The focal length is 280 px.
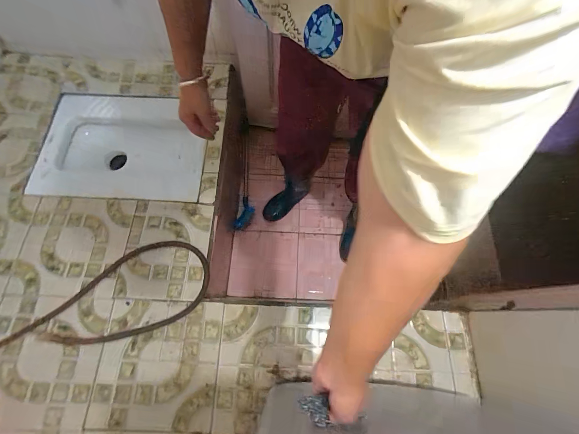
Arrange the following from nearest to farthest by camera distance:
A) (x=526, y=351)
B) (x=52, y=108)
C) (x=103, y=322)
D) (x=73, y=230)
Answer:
(x=526, y=351) → (x=103, y=322) → (x=73, y=230) → (x=52, y=108)

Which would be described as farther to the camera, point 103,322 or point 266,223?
point 266,223

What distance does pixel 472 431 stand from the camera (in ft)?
2.10

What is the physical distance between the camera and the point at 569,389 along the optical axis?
1.739 ft

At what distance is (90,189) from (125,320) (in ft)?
1.57

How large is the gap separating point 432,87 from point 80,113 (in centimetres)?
126.0

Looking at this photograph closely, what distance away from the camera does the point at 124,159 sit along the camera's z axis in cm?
108.4

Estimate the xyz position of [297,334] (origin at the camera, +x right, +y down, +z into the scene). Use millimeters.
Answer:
(21, 318, 744)

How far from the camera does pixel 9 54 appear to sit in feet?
3.33

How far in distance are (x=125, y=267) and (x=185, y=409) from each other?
417 millimetres

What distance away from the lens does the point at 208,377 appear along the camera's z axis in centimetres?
70.1

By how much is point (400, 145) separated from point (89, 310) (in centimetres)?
89.8

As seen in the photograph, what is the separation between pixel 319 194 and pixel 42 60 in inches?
45.55

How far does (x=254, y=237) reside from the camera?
105.6 cm

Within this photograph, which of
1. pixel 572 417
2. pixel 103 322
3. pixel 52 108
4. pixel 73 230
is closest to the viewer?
pixel 572 417

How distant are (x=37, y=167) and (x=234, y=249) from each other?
68.9 centimetres

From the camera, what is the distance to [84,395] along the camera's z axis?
0.69 metres

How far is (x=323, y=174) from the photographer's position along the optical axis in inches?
44.61

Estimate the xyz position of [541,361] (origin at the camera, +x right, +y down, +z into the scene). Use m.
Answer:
(0.528, 0.305, 0.581)

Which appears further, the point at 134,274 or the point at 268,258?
the point at 268,258

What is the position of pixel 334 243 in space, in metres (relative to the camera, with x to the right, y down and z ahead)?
(0.171, 0.101, 1.056)

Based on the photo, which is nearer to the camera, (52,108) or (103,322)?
(103,322)

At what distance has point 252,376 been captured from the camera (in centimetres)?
70.6
